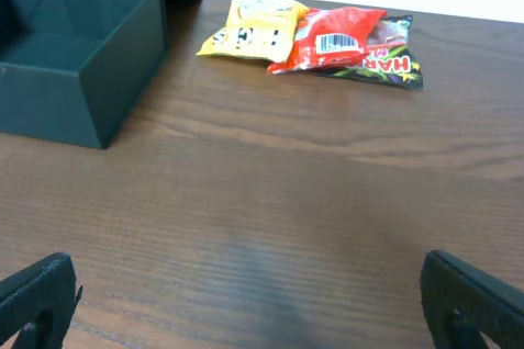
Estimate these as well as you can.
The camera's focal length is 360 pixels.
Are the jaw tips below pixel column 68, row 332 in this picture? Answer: No.
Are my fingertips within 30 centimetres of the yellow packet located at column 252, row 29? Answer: no
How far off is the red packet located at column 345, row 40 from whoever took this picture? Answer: Roughly 38.0 centimetres.
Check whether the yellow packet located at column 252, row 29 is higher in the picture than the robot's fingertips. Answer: Yes.
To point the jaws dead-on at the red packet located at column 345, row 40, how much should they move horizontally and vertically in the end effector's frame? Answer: Go 10.7 centimetres to the right and 2.0 centimetres up.
